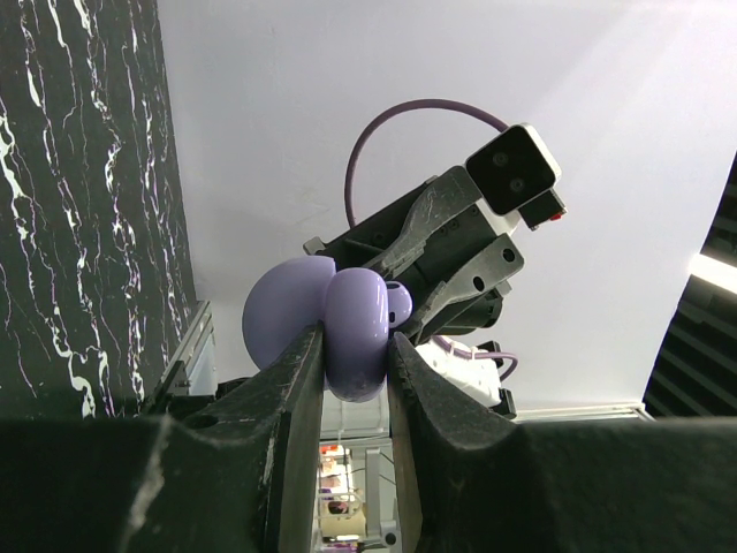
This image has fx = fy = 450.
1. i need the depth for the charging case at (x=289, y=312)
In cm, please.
approximately 15.3 cm
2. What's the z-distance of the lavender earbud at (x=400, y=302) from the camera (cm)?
approximately 15.3 cm
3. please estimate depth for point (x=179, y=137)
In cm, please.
approximately 70.8 cm
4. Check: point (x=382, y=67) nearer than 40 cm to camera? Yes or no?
no
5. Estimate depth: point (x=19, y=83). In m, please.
approximately 0.317 m
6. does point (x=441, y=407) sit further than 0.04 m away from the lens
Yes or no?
yes
